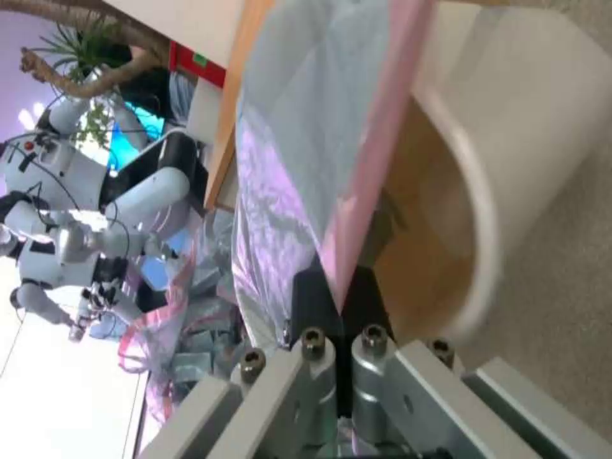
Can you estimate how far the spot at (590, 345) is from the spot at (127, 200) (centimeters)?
163.4cm.
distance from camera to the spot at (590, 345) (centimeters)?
39.7cm.
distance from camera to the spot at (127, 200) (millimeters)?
1468mm.
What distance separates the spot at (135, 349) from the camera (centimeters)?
96.2cm.
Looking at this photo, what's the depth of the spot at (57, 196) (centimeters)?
140.1cm.
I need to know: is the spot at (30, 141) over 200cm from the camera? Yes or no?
No.
